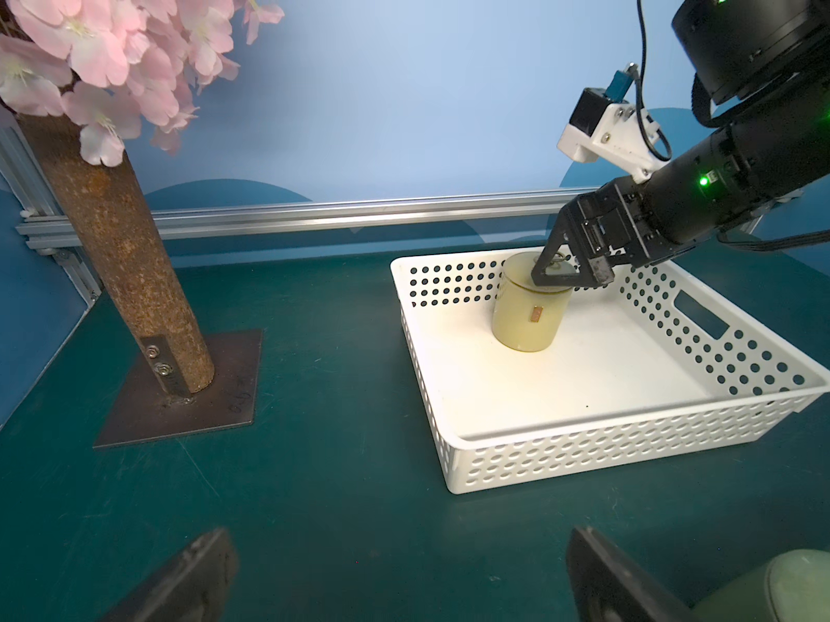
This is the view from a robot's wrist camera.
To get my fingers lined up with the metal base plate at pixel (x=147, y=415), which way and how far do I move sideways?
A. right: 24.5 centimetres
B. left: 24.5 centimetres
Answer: B
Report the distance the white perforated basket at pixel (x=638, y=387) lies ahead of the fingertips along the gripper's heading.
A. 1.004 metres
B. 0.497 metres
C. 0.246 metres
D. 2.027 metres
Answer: C
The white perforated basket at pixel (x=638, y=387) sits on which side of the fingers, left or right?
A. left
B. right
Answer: B
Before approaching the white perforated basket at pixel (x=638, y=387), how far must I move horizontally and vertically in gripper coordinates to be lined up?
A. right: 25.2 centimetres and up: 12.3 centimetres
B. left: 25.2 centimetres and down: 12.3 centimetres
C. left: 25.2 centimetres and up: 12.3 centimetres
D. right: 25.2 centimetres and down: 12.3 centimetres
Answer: D
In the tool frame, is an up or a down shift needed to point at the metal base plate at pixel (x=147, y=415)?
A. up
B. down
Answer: B
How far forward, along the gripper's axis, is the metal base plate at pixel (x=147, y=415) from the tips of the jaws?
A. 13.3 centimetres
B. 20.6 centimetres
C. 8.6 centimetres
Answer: B
